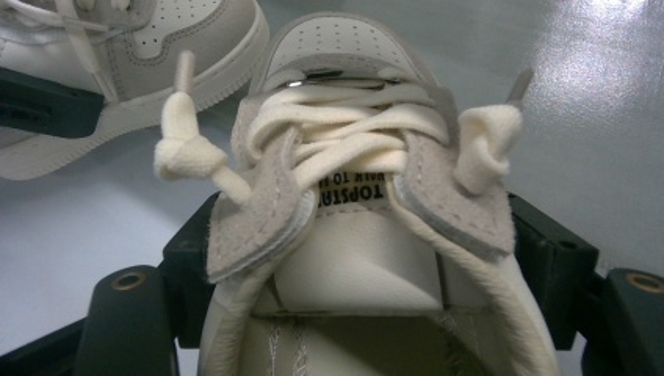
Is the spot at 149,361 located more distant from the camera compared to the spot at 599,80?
no
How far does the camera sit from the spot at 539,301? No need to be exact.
Roughly 7 cm from the viewpoint.
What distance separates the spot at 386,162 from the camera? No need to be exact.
The depth is 6 cm.
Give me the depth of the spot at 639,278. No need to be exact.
The camera is 6 cm from the spot at 639,278.
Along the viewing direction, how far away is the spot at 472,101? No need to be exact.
It's 20 cm away.
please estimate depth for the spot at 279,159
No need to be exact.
About 6 cm.
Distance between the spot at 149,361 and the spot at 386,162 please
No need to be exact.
Approximately 5 cm.
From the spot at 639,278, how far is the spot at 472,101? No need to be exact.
Best guess: 16 cm.
